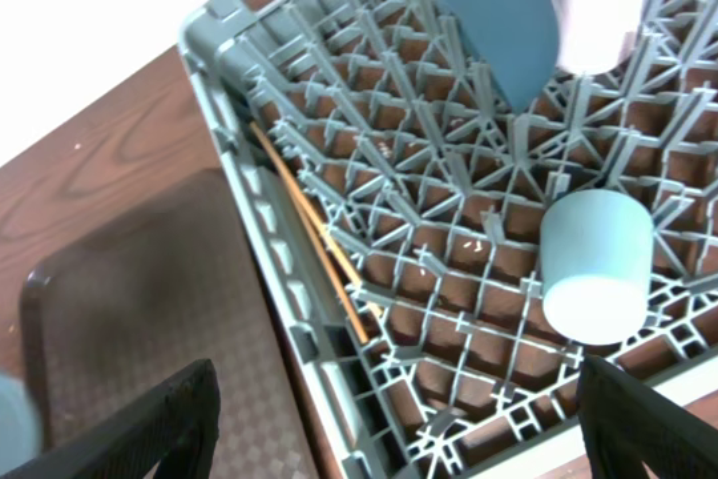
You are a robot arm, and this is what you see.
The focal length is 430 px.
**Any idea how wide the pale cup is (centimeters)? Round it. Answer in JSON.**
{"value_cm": 6}

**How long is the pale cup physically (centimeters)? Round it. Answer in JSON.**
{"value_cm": 10}

